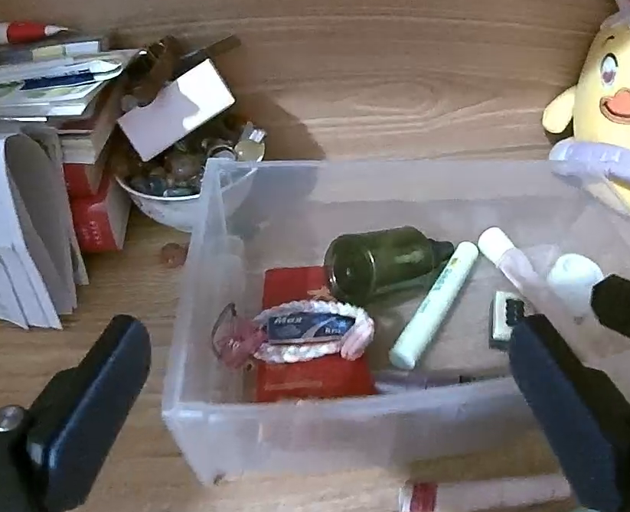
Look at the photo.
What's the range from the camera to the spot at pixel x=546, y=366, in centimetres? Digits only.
9.2
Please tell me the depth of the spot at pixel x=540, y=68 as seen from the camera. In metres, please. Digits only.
0.377
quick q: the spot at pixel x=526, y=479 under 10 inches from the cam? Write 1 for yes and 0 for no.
1
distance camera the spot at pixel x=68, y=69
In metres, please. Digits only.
0.218
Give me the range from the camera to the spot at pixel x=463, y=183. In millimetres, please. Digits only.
284
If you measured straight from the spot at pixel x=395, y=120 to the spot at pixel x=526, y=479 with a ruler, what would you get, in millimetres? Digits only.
304
